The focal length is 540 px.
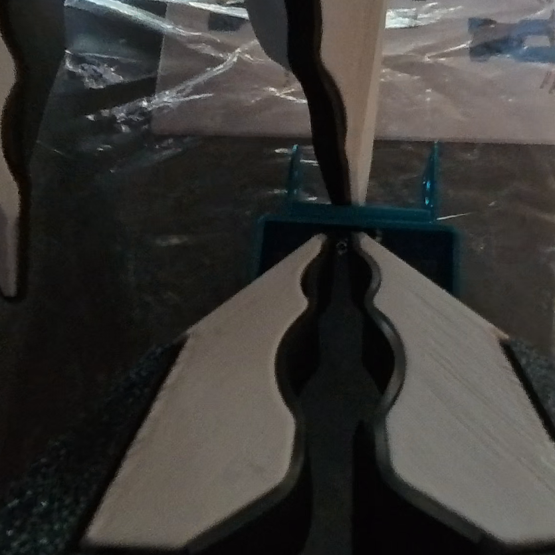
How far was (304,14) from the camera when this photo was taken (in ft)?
0.430

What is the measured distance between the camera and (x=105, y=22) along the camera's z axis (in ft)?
0.683

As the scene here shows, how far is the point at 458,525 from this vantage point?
0.062m

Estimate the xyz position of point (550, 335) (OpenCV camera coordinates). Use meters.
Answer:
(0.086, 0.018, 0.155)

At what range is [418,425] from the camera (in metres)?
0.076

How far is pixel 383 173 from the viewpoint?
0.178m

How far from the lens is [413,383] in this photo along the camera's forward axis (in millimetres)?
84

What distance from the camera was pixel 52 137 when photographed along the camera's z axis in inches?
7.73

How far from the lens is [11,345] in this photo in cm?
17.5

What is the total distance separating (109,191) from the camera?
0.616 feet
